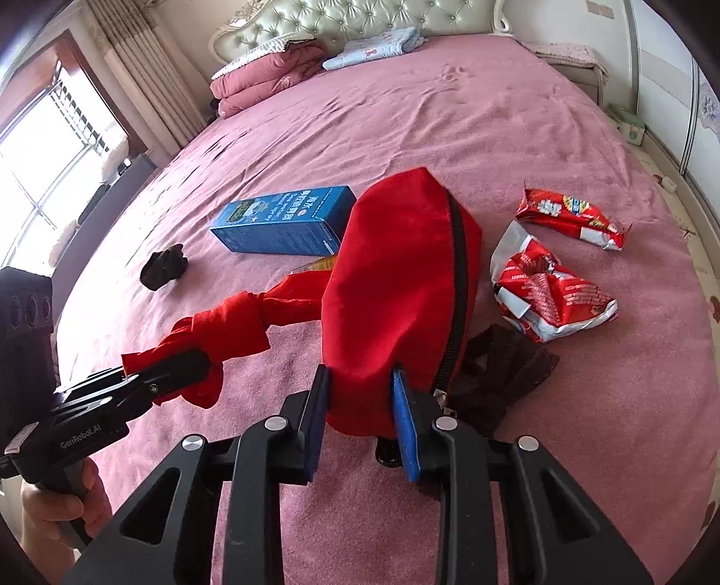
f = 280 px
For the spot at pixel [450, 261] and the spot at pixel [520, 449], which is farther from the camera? the spot at pixel [450, 261]
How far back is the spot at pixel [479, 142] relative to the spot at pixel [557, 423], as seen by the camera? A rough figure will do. roughly 16 centimetres
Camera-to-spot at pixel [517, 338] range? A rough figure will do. roughly 14 centimetres
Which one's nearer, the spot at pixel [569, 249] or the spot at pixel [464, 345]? the spot at pixel [464, 345]
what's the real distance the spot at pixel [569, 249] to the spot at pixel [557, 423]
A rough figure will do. roughly 13 centimetres
